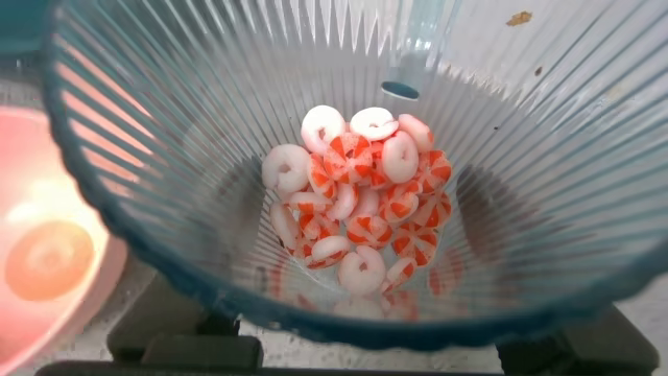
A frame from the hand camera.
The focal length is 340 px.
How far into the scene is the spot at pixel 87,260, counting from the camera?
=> Roughly 9.0 in.
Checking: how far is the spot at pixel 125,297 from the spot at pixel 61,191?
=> Roughly 3.3 in.
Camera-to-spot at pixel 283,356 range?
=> Roughly 8.8 in.
